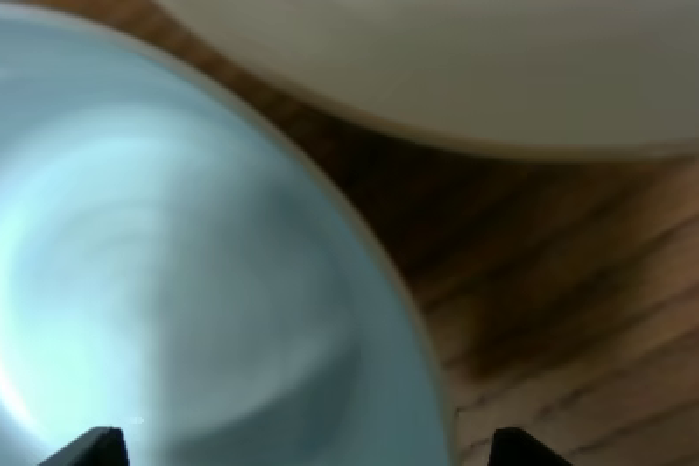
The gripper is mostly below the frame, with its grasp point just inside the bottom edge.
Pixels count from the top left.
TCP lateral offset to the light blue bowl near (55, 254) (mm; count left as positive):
55
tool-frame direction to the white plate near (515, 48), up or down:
up
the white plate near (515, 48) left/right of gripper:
right
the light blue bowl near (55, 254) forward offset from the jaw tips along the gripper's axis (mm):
43
